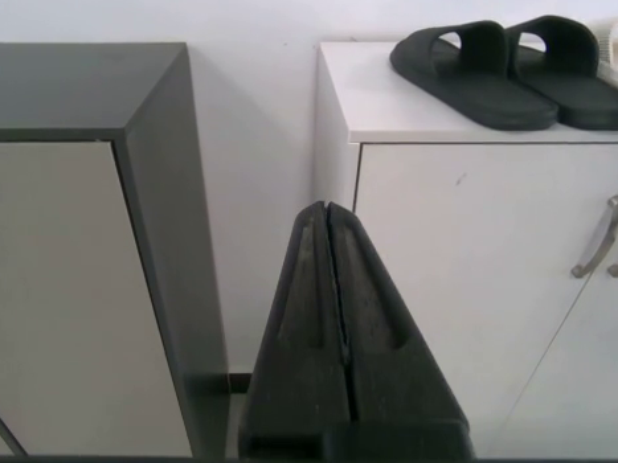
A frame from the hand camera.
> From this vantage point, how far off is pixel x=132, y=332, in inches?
17.0
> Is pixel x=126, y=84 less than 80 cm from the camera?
Yes.
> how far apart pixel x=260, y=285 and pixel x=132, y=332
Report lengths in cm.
35.2
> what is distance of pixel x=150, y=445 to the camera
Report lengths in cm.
58.4
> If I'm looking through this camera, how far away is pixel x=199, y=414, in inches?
23.0
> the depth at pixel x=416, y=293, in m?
0.422
